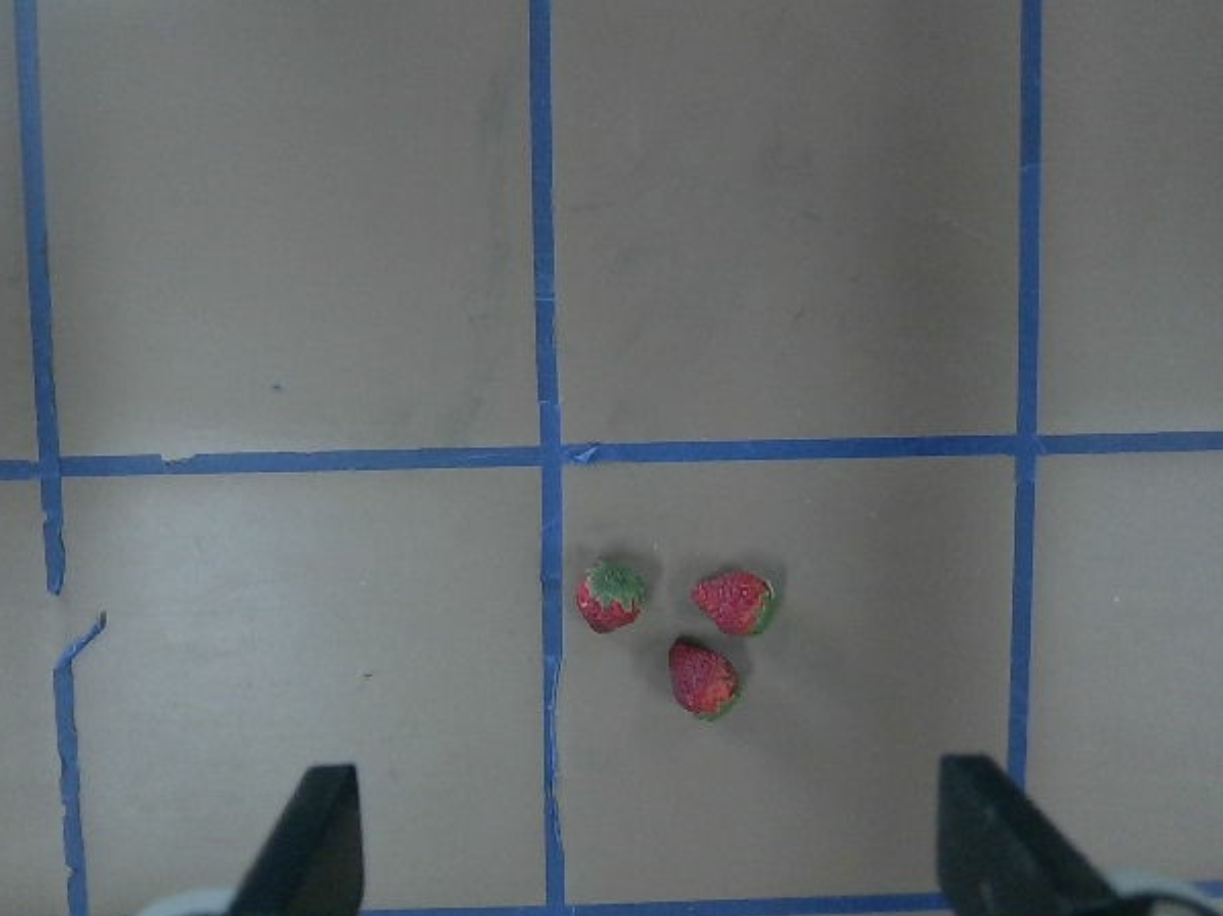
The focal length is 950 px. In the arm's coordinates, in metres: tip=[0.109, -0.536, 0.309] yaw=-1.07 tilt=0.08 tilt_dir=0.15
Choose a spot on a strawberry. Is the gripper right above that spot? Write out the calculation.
Strawberry: at (612, 596)
Where the gripper would land: (585, 541)
Offset right in the image ≈ 0.011 m
Offset up in the image ≈ -0.023 m
Image right, in the arm's axes = (cos(yaw), sin(yaw)) = (cos(-1.07), sin(-1.07)) = (0.480, -0.877)
Image up, in the arm's axes = (-sin(yaw), cos(yaw)) = (0.877, 0.480)
Move = offset right × image right + offset up × image up = 0.011 × (0.480, -0.877) + (-0.023) × (0.877, 0.480) = (-0.015, -0.021) m
New position = tip + move = (0.109, -0.536) + (-0.015, -0.021) = (0.094, -0.557) m
Distance to move = √((-0.015)² + (-0.021)²) = 0.026 m
Lined up (within 0.02 m)? 0.026 ≥ 0.02, so no
